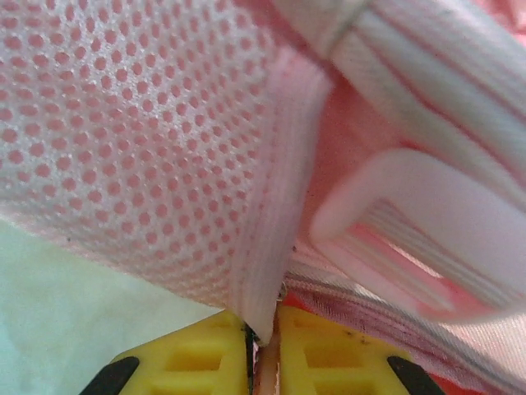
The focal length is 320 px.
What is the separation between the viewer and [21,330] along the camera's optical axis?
0.109 meters

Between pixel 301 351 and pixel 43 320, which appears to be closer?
pixel 301 351

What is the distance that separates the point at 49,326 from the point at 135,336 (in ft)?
0.096

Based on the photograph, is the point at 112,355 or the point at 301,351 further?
the point at 112,355

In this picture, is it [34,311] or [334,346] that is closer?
[334,346]

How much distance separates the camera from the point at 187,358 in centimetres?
7.1

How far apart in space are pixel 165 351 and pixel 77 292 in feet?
0.226

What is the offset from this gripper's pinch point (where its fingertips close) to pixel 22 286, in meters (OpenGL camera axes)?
(-0.087, 0.005, -0.022)

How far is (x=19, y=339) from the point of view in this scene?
4.22 inches

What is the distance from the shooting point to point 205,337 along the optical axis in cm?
7.3

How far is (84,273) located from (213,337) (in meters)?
0.074

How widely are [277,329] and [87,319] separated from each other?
7.6 cm

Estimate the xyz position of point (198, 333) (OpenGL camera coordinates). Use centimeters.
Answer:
(-1.5, -3.0, -7.4)

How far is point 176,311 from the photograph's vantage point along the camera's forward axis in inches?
4.73

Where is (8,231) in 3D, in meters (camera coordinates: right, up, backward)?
(-0.098, -0.011, -0.123)

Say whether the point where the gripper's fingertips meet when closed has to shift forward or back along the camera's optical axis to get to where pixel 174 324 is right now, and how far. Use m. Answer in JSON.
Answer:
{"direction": "forward", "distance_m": 0.025}

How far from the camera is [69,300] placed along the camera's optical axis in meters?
0.115

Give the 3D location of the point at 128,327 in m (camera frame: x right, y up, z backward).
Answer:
(-0.048, -0.045, -0.115)

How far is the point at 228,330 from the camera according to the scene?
0.075 meters

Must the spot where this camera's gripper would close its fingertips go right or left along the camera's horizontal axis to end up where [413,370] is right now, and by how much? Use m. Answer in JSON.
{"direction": "right", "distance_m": 0.027}

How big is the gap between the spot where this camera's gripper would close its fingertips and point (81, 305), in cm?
7.0

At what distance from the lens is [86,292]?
0.118m

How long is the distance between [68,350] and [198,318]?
4.4 centimetres

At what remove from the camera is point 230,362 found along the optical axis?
63 millimetres

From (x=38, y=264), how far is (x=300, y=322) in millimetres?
101
